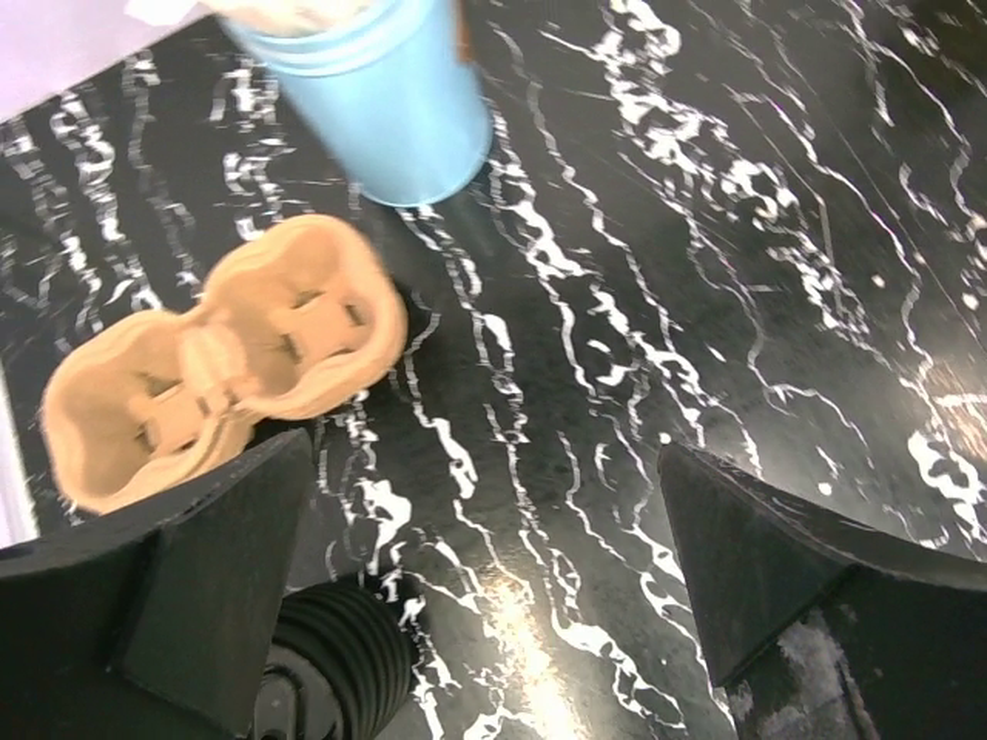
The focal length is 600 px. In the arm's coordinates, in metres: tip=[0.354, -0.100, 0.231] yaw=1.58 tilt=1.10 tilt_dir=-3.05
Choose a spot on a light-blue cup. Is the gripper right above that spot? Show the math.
Light-blue cup: at (381, 85)
Where the gripper would land: (549, 491)
Gap right in the image ≈ -0.070 m
Gap up in the image ≈ 0.190 m
Image right, in the arm's axes = (cos(yaw), sin(yaw)) = (cos(1.58), sin(1.58)) = (-0.009, 1.000)
Image up, in the arm's axes = (-sin(yaw), cos(yaw)) = (-1.000, -0.009)
Move = gap right · image right + gap up · image up = -0.070 · (-0.009, 1.000) + 0.190 · (-1.000, -0.009) = (-0.189, -0.072) m
New position = tip + move = (0.354, -0.100) + (-0.189, -0.072) = (0.165, -0.172) m
Distance to move = √((-0.189)² + (-0.072)²) = 0.202 m
Lined up (within 0.02 m)? 0.202 ≥ 0.02, so no
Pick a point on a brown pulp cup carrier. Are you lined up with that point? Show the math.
Brown pulp cup carrier: at (296, 324)
Where the gripper would land: (549, 491)
Gap right in the image ≈ -0.155 m
Gap up in the image ≈ 0.101 m
Image right, in the arm's axes = (cos(yaw), sin(yaw)) = (cos(1.58), sin(1.58)) = (-0.009, 1.000)
Image up, in the arm's axes = (-sin(yaw), cos(yaw)) = (-1.000, -0.009)
Move = gap right · image right + gap up · image up = -0.155 · (-0.009, 1.000) + 0.101 · (-1.000, -0.009) = (-0.100, -0.156) m
New position = tip + move = (0.354, -0.100) + (-0.100, -0.156) = (0.254, -0.256) m
Distance to move = √((-0.100)² + (-0.156)²) = 0.185 m
Lined up (within 0.02 m)? 0.185 ≥ 0.02, so no
